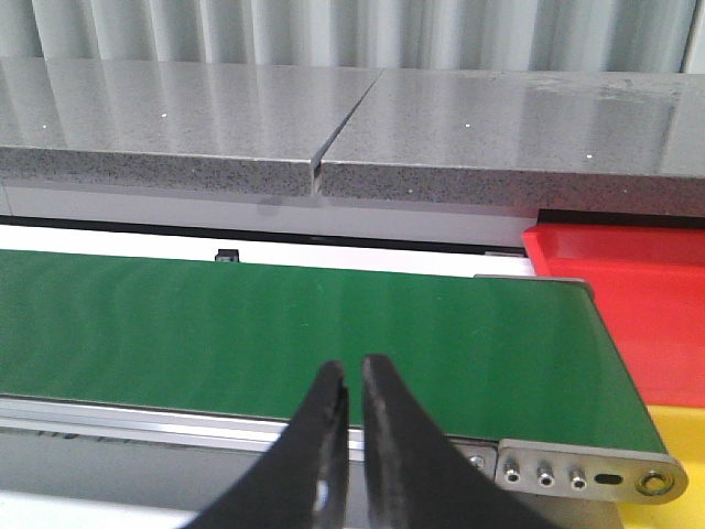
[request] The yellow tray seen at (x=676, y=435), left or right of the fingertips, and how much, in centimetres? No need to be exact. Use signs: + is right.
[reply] +19
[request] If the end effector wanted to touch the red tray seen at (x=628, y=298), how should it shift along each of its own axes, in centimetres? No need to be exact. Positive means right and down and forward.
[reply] (+24, +14, +34)
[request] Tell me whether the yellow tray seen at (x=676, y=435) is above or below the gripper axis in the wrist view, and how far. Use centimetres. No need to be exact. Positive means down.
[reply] +14
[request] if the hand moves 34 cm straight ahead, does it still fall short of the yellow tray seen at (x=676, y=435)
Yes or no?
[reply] no
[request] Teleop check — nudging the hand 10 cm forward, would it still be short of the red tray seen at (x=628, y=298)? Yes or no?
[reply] yes
